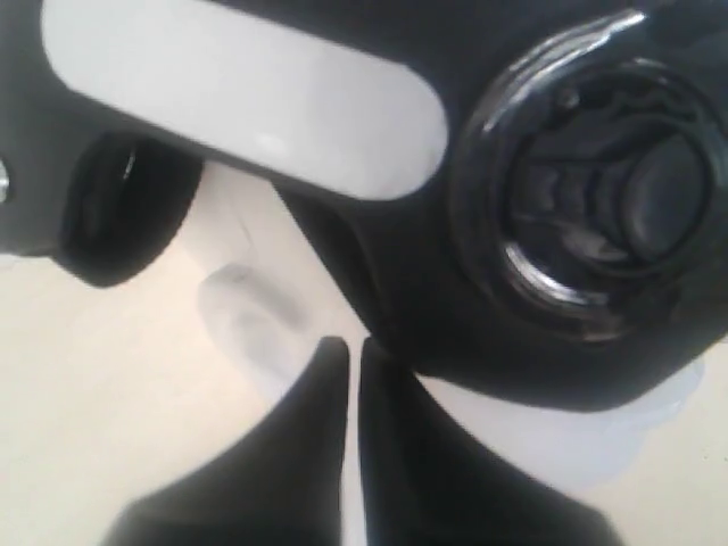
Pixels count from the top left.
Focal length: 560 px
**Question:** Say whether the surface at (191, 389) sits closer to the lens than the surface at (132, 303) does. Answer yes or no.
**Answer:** Yes.

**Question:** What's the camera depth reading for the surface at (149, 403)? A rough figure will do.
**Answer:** ~443 mm.

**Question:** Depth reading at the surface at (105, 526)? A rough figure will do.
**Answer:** ~372 mm.

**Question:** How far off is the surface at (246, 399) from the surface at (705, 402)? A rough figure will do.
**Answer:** ~336 mm.

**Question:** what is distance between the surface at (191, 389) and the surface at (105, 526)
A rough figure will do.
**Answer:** ~109 mm.

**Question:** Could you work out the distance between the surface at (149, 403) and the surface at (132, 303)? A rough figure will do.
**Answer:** ~121 mm.

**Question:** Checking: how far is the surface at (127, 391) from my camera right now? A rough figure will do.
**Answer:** ~453 mm.

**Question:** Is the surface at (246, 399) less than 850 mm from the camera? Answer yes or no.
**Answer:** Yes.

